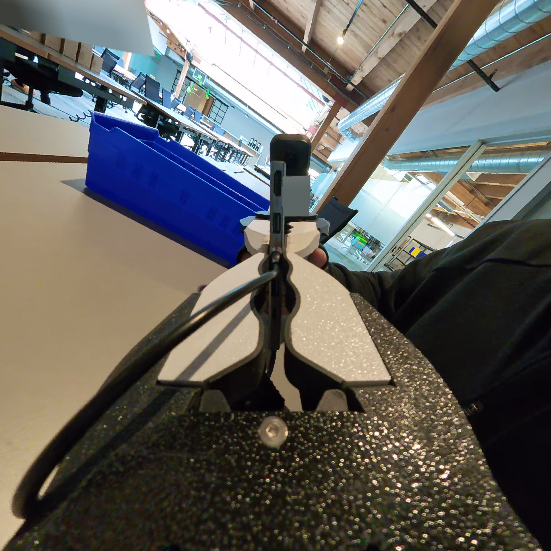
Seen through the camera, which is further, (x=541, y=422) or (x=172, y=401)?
(x=541, y=422)

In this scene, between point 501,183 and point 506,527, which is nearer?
point 506,527

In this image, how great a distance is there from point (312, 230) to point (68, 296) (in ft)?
0.687

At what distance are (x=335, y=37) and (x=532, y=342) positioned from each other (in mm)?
6022

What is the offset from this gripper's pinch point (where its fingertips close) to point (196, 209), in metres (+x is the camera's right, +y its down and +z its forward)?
(-0.123, -0.093, 0.215)

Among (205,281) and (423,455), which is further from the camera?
(205,281)

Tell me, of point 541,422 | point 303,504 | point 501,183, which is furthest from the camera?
point 501,183

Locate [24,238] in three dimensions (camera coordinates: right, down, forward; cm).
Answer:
(-23.1, -3.4, 21.3)

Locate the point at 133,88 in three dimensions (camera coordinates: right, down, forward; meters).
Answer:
(-2.387, -3.139, 3.881)

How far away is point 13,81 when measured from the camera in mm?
2399

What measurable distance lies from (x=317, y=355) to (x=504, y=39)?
303.4 cm

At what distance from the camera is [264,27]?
4.576 m

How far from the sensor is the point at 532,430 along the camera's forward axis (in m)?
0.206

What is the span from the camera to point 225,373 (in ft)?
0.215

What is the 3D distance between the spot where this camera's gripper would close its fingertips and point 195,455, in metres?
0.109

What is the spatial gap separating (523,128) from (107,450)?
340.4 centimetres

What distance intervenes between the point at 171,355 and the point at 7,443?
12.2 centimetres

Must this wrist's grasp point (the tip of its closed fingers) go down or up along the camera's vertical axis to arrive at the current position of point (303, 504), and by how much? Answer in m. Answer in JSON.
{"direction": "down", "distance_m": 0.050}

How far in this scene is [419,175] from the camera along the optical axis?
4.220 metres

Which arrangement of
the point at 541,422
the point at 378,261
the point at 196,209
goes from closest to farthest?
the point at 541,422
the point at 196,209
the point at 378,261

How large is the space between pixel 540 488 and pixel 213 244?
441mm

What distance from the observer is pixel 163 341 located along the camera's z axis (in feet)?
0.221

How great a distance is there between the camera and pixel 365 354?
0.072m

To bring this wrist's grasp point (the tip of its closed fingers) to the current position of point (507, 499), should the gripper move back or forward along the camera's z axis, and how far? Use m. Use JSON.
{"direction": "forward", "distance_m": 0.054}

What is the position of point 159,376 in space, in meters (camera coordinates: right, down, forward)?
(-0.033, 0.028, 0.065)

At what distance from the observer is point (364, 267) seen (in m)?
4.383

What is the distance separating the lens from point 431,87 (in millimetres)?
1452
